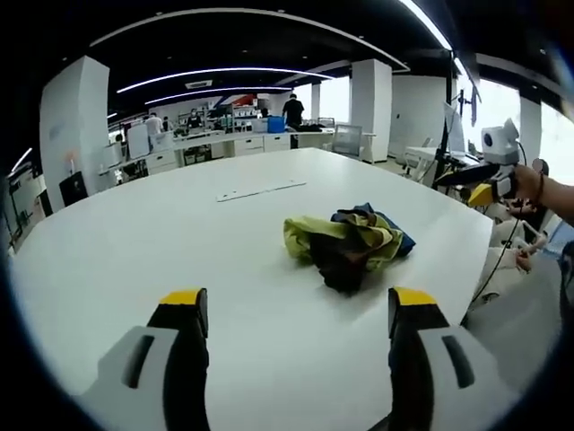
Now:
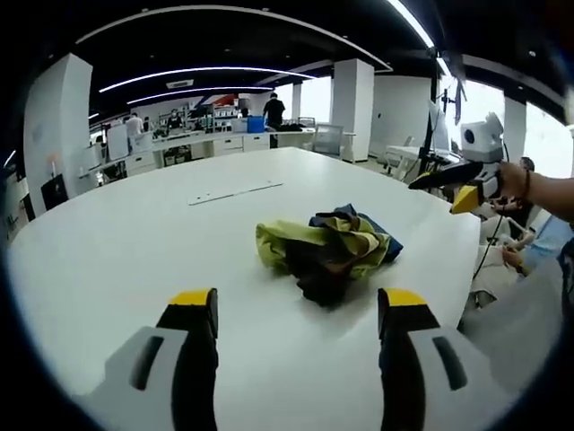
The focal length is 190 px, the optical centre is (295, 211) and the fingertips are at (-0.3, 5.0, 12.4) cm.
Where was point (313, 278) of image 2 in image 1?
[333, 268]
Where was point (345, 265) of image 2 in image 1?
[362, 255]
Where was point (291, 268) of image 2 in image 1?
[314, 259]
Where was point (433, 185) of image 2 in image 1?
[454, 183]
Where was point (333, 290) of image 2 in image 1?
[350, 279]
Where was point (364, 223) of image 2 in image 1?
[380, 219]
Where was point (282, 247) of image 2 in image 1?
[307, 240]
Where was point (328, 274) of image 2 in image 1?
[346, 264]
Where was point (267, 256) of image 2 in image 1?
[293, 248]
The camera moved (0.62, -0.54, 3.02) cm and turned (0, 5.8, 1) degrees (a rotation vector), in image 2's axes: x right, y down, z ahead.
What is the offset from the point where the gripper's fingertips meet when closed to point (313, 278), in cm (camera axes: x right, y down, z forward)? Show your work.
Same point in image 1: (333, 268)
Lens distortion: too large to triangulate
Depth ~ 21.9 cm
Right of the camera ~ 2.2 cm
Down from the camera ~ 8.1 cm
Offset = (right, down, depth) - fingertips = (2.2, 8.1, 21.9) - (-0.3, 5.0, 12.4) = (2.5, 3.1, 9.5) cm
Would closing now pinch that exact spot? no
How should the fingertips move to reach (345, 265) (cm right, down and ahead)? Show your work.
Same point in image 1: (362, 255)
Lens distortion: small
With the camera's turn undone = (362, 255) rotated by (0, -5.8, -1) degrees = (342, 253)
Disparity in y = 253 - 265 = -12 px
Pixels from centre = 253 - 211 = 42 px
Depth = (focal length * move down - pixels from centre * move ahead) / disparity = (190 * (-0.54) - 42 * 3.02) / (-12) = (-102.6 - 126.84) / (-12) = -229.44 / (-12) = 19.1 cm
Right of the camera ~ 5.4 cm
Down from the camera ~ 5.7 cm
Offset = (right, down, depth) - fingertips = (5.4, 5.7, 19.1) - (-0.3, 5.0, 12.4) = (5.7, 0.7, 6.7) cm
Would closing now pinch that exact spot? no
